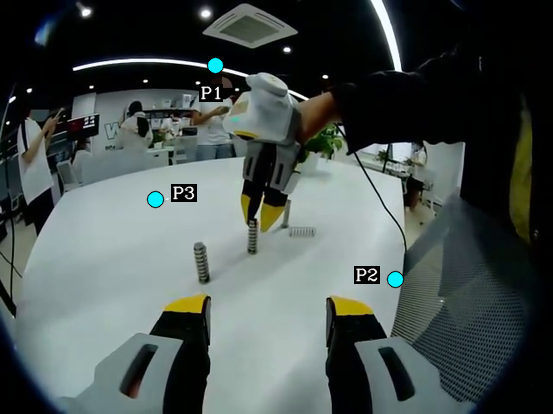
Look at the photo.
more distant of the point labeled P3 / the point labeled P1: point labeled P1
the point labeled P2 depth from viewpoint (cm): 23.8
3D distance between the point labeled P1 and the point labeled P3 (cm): 442.9
